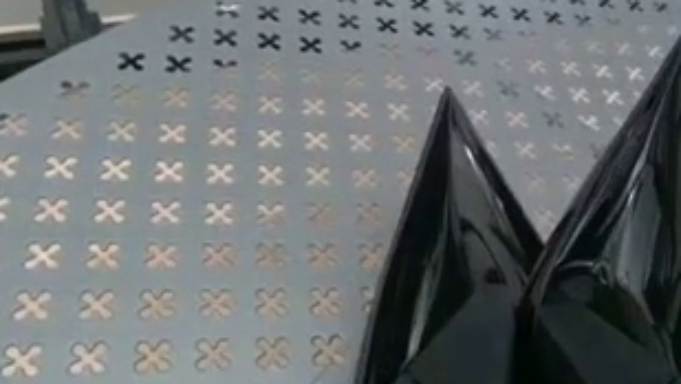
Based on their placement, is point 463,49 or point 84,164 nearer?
point 84,164

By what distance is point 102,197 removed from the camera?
0.167 m

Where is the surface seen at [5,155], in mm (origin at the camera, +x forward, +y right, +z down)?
(171, -73, -8)

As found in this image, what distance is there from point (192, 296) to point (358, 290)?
0.112 ft

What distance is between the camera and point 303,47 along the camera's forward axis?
199mm

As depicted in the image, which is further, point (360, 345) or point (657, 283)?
point (360, 345)

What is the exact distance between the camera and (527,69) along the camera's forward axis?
0.205 metres

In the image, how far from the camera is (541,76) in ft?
0.667

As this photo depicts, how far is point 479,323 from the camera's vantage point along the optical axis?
0.089m

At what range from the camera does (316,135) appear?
0.598ft

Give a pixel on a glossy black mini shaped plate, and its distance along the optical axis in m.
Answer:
[629,237], 0.115 m

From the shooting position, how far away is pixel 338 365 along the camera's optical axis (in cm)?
14.4

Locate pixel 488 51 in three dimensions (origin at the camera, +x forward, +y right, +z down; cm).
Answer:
(20.7, 4.4, -4.1)

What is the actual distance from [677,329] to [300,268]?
79mm

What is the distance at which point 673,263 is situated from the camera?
118 millimetres

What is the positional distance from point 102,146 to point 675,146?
126mm

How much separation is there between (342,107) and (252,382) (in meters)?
0.076

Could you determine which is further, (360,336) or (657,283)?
(360,336)
